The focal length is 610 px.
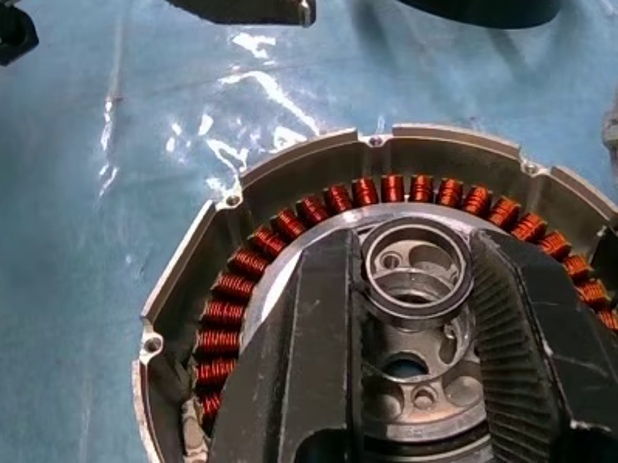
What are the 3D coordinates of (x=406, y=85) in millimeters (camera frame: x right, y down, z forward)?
(31, -46, 190)

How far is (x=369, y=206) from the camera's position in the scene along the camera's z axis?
0.423 feet

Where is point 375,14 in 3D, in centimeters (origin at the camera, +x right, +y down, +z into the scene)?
(2.4, -7.8, 21.4)

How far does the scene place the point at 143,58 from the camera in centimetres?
21.1

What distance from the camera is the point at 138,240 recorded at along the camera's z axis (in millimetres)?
163

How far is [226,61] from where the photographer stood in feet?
0.674

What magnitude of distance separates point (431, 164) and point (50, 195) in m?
0.109

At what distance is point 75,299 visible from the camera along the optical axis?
15.4 centimetres

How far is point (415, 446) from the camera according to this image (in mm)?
93

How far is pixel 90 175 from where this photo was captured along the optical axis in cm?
18.0

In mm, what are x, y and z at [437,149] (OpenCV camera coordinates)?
(28, -18, 131)

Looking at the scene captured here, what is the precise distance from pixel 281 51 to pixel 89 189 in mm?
78

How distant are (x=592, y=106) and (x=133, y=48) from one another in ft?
0.505

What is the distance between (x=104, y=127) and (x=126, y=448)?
101 mm

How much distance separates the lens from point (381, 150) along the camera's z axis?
5.21 inches

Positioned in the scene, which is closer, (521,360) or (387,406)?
(521,360)

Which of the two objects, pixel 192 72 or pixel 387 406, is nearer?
pixel 387 406

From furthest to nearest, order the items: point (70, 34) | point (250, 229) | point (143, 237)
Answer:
point (70, 34) > point (143, 237) > point (250, 229)

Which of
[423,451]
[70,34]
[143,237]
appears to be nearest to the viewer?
[423,451]

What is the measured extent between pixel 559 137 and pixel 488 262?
0.100 metres

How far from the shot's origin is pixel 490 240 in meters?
0.090

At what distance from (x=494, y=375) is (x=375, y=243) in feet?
0.109

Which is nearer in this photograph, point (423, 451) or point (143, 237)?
point (423, 451)
